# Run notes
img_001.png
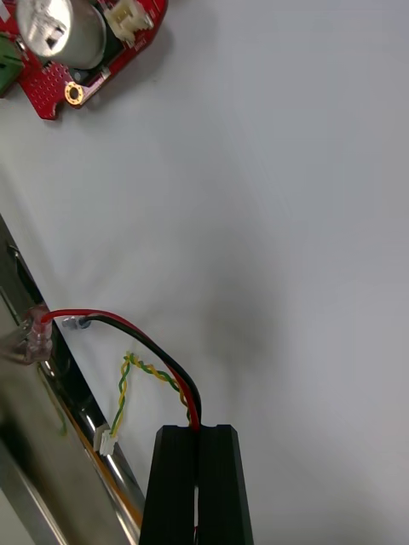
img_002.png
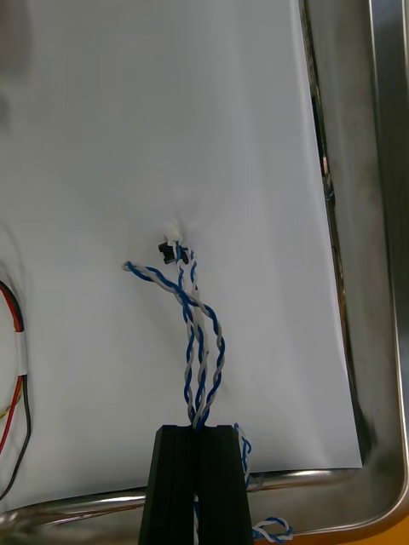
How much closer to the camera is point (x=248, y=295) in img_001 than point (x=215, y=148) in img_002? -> 1.0 in
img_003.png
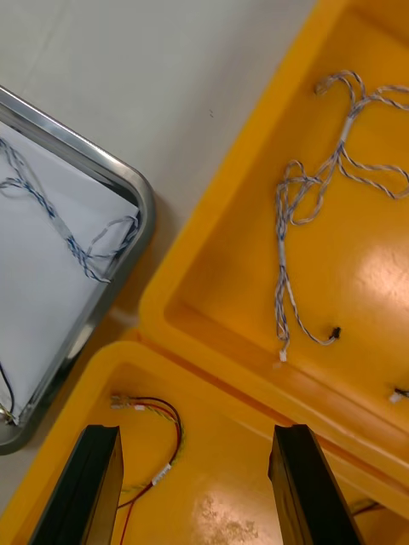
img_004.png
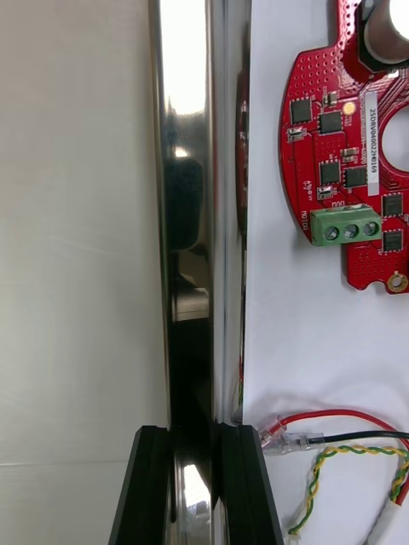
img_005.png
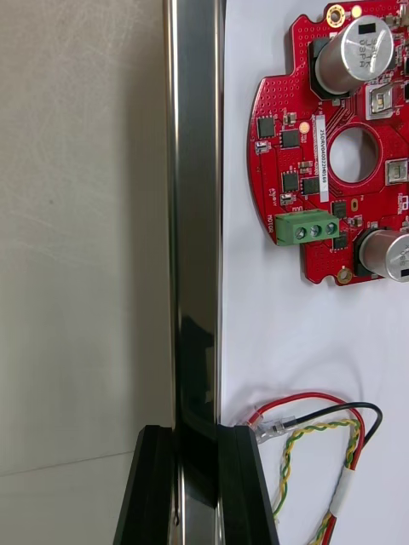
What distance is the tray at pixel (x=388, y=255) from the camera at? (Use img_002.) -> 4.7 in
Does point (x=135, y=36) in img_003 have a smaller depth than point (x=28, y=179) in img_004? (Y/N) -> N
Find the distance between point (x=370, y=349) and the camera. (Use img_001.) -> 4.4 in
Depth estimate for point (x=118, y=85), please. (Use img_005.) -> 4.6 in
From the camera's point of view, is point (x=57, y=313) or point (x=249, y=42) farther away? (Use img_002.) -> point (x=57, y=313)
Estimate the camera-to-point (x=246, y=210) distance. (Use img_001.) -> 4.1 in
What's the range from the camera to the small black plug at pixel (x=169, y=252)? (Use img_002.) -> 5.9 in
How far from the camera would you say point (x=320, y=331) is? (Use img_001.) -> 4.4 in
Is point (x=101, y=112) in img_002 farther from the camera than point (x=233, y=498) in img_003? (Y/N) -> N
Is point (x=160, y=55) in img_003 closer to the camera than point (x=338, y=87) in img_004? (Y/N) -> N
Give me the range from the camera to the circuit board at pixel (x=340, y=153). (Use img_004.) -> 7.9 in
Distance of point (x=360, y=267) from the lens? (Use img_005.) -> 5.9 in
